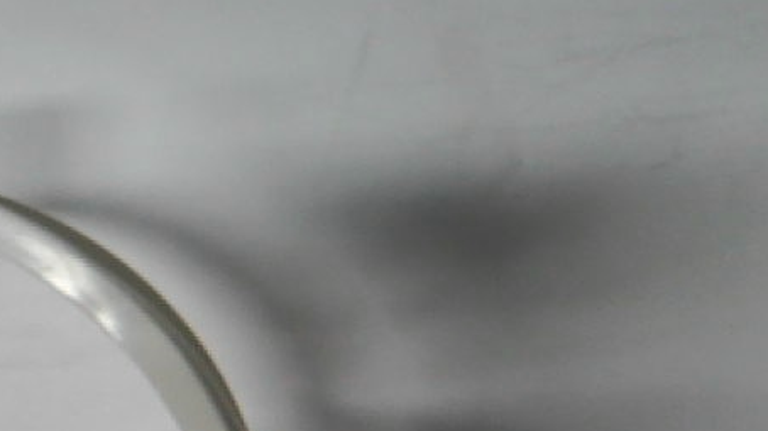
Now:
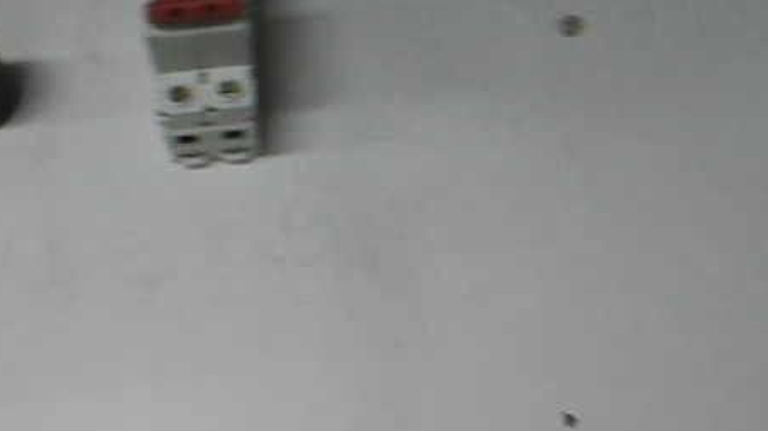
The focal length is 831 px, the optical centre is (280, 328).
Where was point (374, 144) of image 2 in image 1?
out of view
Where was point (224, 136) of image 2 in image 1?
out of view
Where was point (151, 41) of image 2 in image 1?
out of view
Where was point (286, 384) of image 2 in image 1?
out of view
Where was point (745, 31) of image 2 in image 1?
out of view
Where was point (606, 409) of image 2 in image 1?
out of view
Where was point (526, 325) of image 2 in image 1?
out of view
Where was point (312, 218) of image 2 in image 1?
out of view
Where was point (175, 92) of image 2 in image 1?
out of view
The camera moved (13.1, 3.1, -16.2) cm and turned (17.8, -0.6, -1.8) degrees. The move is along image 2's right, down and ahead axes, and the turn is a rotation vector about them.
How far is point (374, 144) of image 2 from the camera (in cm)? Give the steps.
Same point in image 1: out of view, so can't triangulate
Depth ~ 33.8 cm
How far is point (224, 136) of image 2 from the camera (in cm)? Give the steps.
Same point in image 1: out of view, so can't triangulate
Depth ~ 31.7 cm
